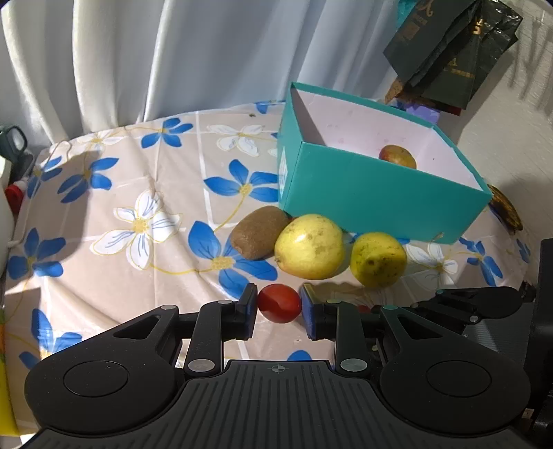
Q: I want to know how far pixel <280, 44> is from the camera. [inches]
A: 17.7 in
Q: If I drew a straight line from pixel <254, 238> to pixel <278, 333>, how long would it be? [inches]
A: 3.6 in
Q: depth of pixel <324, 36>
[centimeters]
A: 46.3 cm
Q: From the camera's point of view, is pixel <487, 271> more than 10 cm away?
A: yep
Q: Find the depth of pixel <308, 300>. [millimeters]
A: 118 mm
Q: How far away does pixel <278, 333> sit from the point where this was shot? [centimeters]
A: 21.7 cm
